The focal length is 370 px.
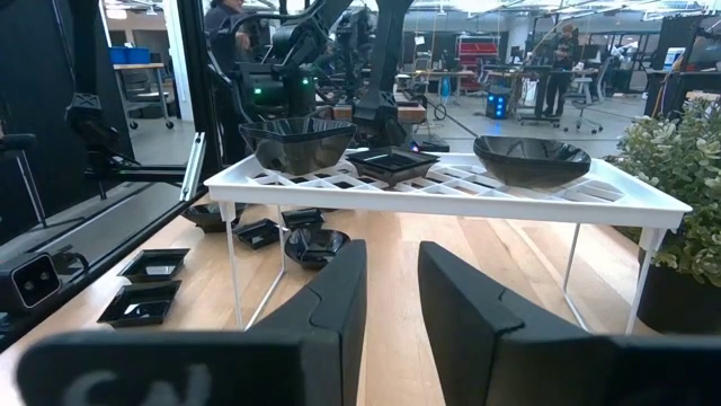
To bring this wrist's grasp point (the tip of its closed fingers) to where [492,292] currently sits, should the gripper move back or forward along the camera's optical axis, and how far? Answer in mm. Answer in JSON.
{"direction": "back", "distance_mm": 37}

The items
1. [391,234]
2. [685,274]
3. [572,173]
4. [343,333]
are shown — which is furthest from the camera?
[391,234]

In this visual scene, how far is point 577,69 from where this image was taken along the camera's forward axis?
384.1 cm

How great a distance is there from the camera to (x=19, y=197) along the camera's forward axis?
6.690 feet

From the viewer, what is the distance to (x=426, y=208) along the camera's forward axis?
27.0 cm

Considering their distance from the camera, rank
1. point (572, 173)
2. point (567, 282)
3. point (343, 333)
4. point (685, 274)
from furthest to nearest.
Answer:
point (567, 282) → point (685, 274) → point (572, 173) → point (343, 333)

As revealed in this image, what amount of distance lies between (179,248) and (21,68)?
2.398 metres

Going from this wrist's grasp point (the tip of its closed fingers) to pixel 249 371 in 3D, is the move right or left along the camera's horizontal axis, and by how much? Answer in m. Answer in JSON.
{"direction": "left", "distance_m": 0.021}

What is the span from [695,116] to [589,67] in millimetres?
4297

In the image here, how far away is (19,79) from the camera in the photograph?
2008 mm

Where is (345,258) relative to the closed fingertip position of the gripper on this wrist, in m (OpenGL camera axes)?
(-0.014, 0.005, 0.019)

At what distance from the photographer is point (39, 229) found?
206.5 centimetres

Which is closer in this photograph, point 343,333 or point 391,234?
point 343,333

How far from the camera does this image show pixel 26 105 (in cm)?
204.7

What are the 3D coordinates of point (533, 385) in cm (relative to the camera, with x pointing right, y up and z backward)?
(2.3, -2.4, -4.8)

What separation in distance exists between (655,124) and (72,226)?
2.596 meters

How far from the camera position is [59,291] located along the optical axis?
397mm

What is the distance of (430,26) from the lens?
3.862 metres

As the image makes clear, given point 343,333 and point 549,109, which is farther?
point 549,109

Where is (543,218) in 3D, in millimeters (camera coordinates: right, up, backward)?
(129, -10, -257)

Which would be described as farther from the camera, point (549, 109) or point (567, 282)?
point (549, 109)

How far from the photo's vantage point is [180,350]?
34mm

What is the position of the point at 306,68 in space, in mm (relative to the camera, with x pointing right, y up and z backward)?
(-84, 212, -571)

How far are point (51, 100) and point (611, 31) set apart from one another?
188.91 inches

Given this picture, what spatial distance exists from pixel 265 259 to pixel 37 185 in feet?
7.980

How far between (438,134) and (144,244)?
117.53 inches

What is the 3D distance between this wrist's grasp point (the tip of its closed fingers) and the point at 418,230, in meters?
0.451
